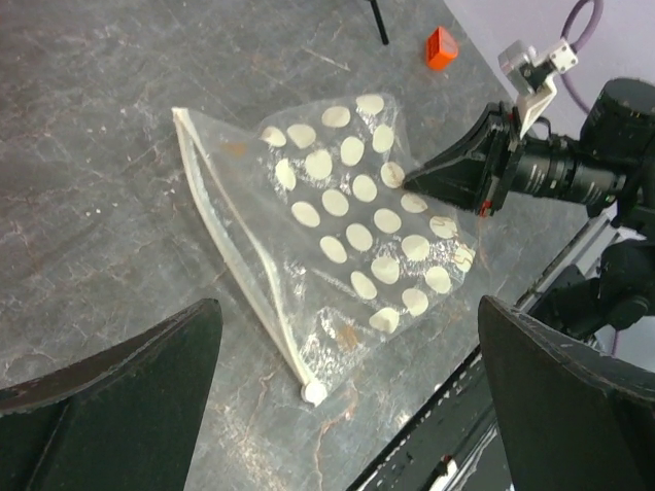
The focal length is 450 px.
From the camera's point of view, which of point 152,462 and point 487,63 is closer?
point 152,462

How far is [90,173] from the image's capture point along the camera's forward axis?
36.0cm

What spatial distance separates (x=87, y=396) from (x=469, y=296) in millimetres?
488

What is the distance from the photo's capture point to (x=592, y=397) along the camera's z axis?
0.07 metres

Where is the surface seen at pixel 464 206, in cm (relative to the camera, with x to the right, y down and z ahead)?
(14.4, -4.1, 45.8)

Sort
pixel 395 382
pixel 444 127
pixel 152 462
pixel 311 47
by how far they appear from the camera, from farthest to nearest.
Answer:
pixel 444 127
pixel 311 47
pixel 395 382
pixel 152 462

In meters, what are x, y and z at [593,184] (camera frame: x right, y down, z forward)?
(0.250, -0.057, 0.403)

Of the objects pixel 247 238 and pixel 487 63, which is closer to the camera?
pixel 247 238

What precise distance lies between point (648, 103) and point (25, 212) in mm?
488

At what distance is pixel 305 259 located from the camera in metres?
0.40

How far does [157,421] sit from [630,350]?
746 mm

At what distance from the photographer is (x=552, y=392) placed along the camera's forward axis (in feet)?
0.29

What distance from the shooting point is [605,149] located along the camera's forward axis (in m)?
0.38

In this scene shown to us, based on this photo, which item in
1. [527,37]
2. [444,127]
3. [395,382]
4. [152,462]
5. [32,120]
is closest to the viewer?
[152,462]

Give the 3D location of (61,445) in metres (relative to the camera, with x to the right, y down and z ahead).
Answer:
(-0.040, 0.030, 0.069)

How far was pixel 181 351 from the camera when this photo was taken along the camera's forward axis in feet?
0.38

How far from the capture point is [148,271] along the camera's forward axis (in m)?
0.35

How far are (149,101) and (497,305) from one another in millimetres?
384

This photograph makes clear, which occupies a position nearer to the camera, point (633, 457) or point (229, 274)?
point (633, 457)

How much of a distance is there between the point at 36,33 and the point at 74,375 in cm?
40.9

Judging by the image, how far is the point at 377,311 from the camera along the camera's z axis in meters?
0.41

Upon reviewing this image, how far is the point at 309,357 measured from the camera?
38.4 cm

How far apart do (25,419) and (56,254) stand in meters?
0.30
